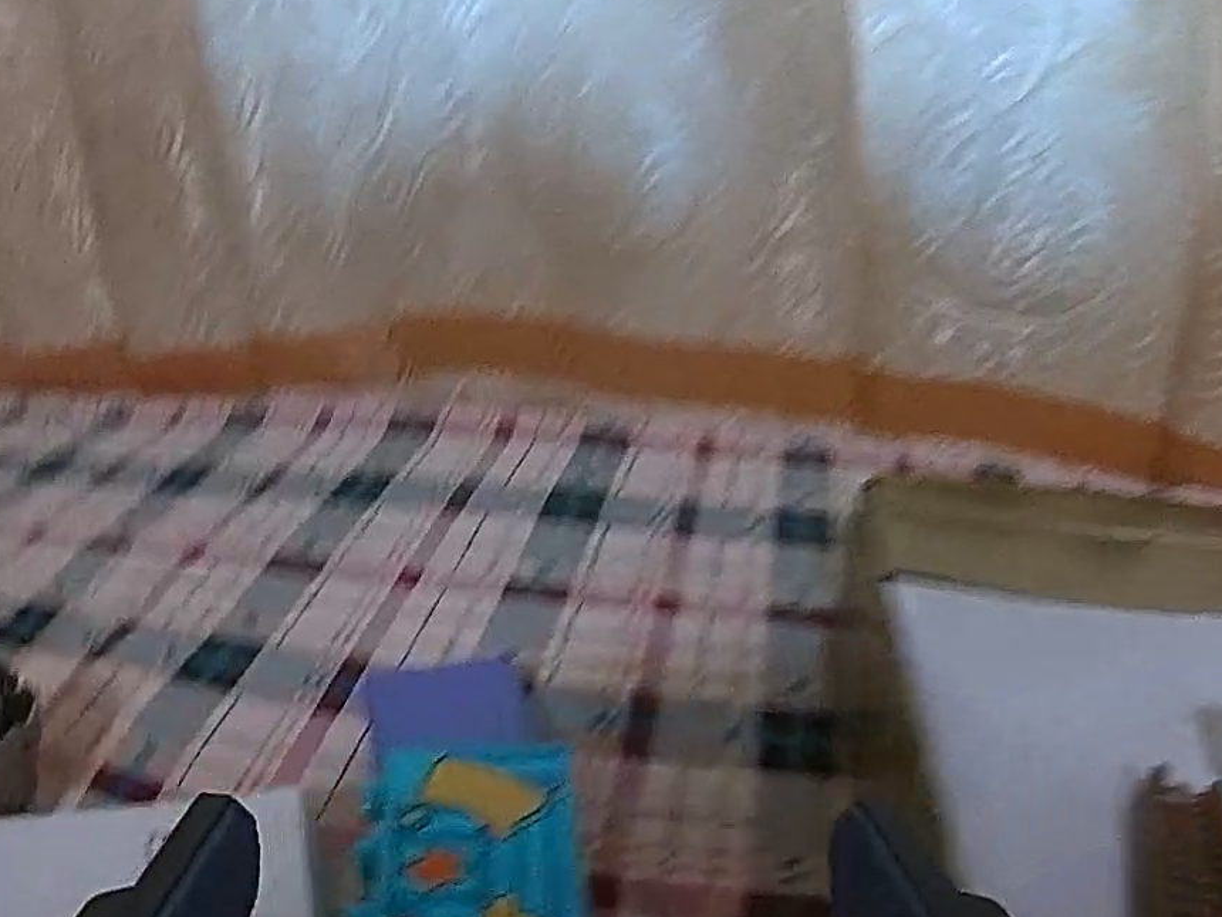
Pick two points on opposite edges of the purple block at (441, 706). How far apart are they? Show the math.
Real size ≈ 3.8 cm
Opposite edges: (367, 712), (526, 700)
Size in pixels = √((526 - 367)² + (712 - 700)²) = 159 px
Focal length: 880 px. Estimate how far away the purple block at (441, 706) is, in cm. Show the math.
Depth = focal length · real size / size in pixels = 880 · 3.8 / 159 = 21.0 cm
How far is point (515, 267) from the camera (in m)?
0.381
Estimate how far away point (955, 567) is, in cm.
24.1
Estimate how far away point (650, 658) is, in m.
0.250
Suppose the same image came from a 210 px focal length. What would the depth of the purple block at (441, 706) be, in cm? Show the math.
Depth = focal length · real size / size in pixels = 210 · 3.8 / 159 = 5.0 cm
